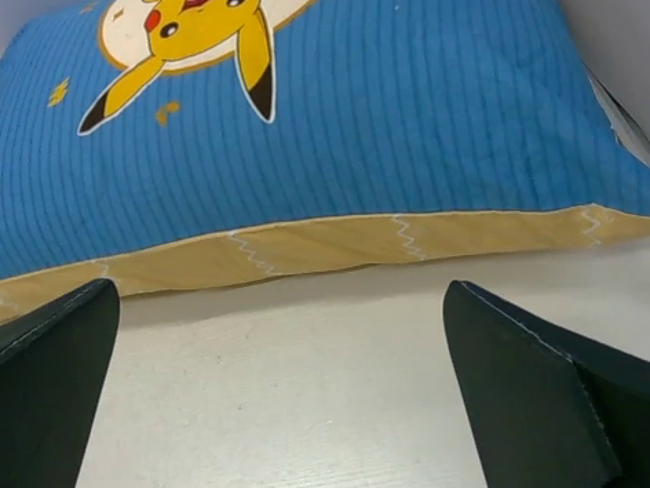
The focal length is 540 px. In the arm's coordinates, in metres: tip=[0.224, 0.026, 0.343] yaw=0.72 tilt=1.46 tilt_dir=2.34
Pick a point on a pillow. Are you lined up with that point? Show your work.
Pillow: at (368, 95)
Going straight down, the gripper lands at: (415, 473)
Offset right in the picture ≈ 0.019 m (measured parallel to the ground, though from here the point appears left of the landing spot)
Offset up in the picture ≈ 0.214 m
Picture right, in the arm's axes = (cos(yaw), sin(yaw)) = (cos(0.72), sin(0.72)) = (0.752, 0.659)
Picture up, in the arm's axes = (-sin(yaw), cos(yaw)) = (-0.659, 0.752)
Move = offset right × picture right + offset up × picture up = 0.019 × (0.752, 0.659) + 0.214 × (-0.659, 0.752) = (-0.127, 0.173) m
Goal = tip + move = (0.224, 0.026) + (-0.127, 0.173) = (0.097, 0.199) m
Length of the move = √((-0.127)² + 0.173²) = 0.215 m
Lined up (within 0.02 m)? 0.215 ≥ 0.02, so no
